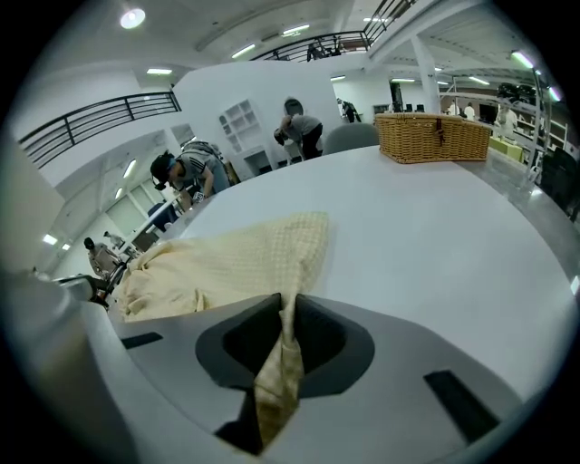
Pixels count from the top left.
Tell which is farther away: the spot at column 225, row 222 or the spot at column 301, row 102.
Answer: the spot at column 301, row 102
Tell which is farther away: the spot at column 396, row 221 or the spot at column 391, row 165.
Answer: the spot at column 391, row 165
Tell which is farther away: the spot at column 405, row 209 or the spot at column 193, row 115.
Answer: the spot at column 193, row 115
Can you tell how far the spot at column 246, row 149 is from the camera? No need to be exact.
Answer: 3228 millimetres
